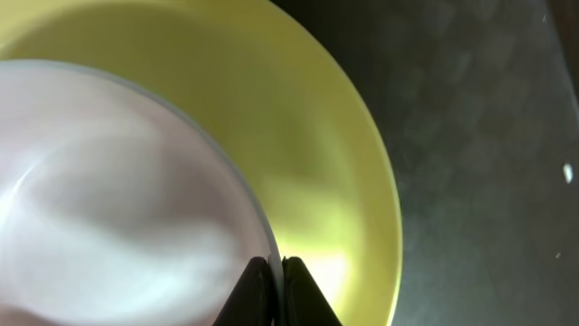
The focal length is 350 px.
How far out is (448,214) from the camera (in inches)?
5.24

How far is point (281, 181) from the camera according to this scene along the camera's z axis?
127 mm

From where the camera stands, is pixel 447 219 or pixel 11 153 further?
pixel 447 219

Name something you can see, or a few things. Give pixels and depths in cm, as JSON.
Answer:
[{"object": "yellow plate", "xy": [313, 141], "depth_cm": 12.6}, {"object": "white cup", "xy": [85, 216], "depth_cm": 12.2}]

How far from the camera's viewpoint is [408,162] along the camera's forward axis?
13.0 centimetres

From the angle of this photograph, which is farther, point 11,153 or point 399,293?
point 399,293

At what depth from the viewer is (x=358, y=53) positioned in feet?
0.409

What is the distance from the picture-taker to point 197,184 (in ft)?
0.394

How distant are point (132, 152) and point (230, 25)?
0.184 ft

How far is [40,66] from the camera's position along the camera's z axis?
9.6cm

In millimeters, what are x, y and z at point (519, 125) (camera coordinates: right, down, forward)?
(83, -14, 131)

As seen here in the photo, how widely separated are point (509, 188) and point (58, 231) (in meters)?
0.165

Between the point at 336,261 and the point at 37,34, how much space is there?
137 mm

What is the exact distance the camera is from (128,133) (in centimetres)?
11.6

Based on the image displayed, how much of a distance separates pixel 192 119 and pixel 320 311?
75 millimetres

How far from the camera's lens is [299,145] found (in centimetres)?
12.6

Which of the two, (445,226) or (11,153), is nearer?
(11,153)

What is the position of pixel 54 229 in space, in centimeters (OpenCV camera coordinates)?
(-8.5, 2.4, 12.2)
